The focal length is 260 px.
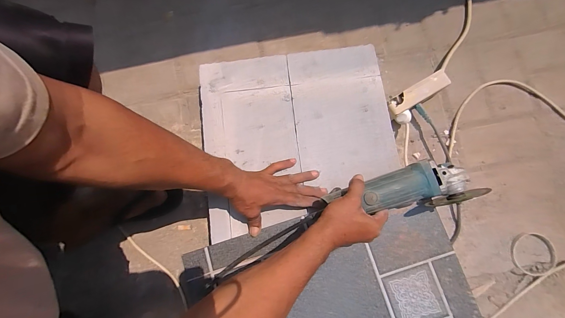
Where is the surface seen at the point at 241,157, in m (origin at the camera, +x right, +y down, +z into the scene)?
(-0.087, -0.002, 0.545)

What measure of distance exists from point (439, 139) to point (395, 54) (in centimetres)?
24.7

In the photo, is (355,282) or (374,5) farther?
(374,5)

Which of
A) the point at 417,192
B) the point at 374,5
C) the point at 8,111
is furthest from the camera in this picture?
the point at 374,5

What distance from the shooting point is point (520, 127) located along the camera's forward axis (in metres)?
0.640

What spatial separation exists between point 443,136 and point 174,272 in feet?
2.322

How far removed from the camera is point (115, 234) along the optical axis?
23.27 inches

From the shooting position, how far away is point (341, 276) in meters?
0.491

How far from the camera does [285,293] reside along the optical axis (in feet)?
1.098

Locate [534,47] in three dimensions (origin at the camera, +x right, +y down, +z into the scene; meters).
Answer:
(0.659, -0.291, 0.677)

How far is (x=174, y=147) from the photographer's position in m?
0.343

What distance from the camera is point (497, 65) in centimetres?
66.5

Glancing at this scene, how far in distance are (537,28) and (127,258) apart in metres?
1.183

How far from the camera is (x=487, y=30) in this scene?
2.242 ft

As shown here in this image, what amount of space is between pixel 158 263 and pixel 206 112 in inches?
13.95

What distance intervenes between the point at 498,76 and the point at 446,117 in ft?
0.592

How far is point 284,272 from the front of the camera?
0.348 m

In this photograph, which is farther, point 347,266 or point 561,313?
point 561,313

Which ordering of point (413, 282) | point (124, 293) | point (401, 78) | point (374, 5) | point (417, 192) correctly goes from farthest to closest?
point (374, 5), point (401, 78), point (124, 293), point (413, 282), point (417, 192)

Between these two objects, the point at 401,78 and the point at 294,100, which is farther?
the point at 401,78

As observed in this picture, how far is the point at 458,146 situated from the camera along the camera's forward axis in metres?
0.635

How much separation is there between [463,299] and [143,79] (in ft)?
2.803

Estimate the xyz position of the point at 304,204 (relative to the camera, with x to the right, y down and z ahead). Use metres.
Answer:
(0.041, 0.087, 0.494)
